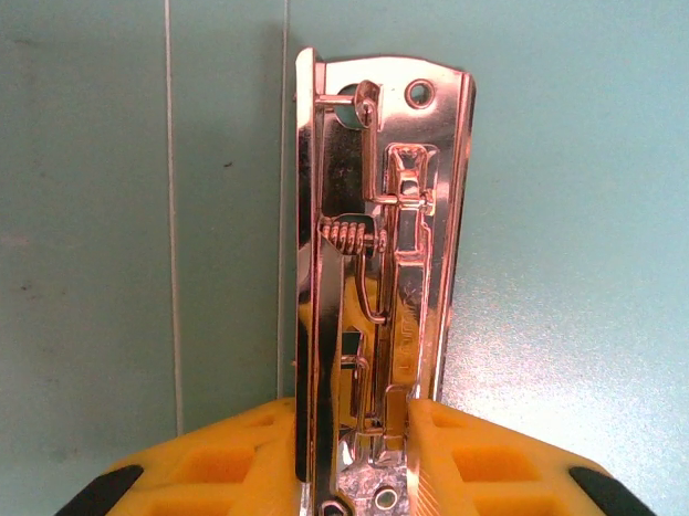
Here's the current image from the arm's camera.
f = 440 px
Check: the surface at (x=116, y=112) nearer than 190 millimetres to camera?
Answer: yes
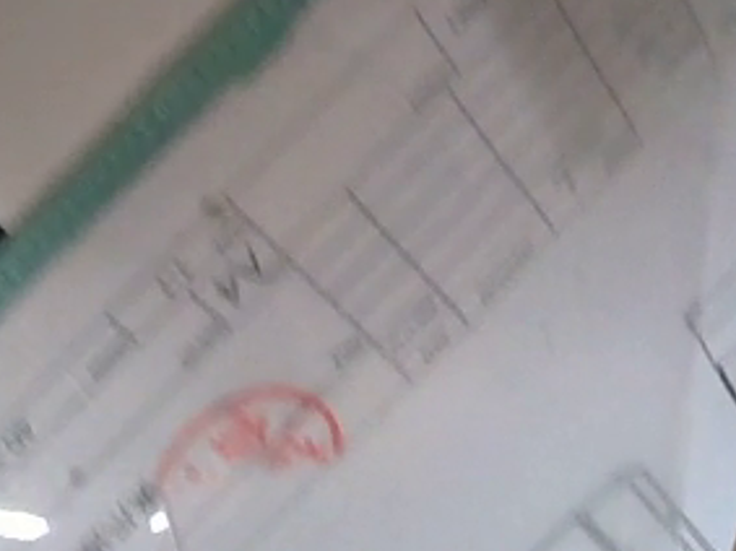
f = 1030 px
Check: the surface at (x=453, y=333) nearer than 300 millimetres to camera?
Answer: yes
